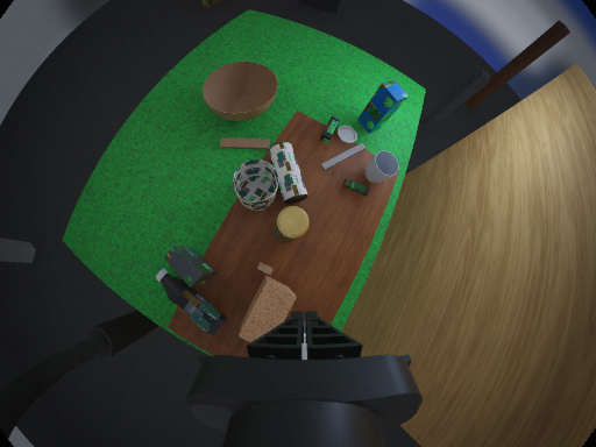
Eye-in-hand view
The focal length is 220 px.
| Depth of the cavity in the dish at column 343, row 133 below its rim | 0.8 cm |
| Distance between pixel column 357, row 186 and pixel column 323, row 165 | 9.7 cm |
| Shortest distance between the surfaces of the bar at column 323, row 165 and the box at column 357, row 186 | 4.3 cm |
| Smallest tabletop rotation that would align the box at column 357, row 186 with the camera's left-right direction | 18 deg |
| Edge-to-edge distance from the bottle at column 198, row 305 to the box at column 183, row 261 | 2.9 cm |
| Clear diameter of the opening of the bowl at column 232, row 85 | 17.6 cm |
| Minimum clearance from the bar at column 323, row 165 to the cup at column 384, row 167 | 4.4 cm |
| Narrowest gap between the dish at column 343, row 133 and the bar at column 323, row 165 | 1.3 cm |
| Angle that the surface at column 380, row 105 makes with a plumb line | 0 deg |
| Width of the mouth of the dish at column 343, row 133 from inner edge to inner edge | 4.8 cm |
